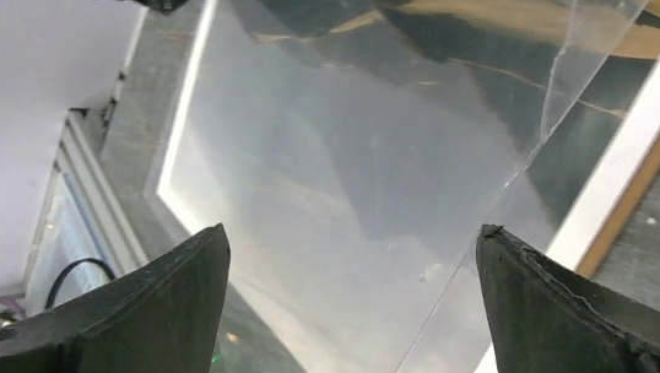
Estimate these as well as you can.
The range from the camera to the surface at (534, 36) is 21.2 centimeters.
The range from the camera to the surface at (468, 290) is 23.9 centimeters.
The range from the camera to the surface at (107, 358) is 7.9 centimeters.
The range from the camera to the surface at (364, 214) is 28.0 centimeters.
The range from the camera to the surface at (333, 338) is 30.2 centimeters.
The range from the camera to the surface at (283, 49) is 31.9 centimeters.
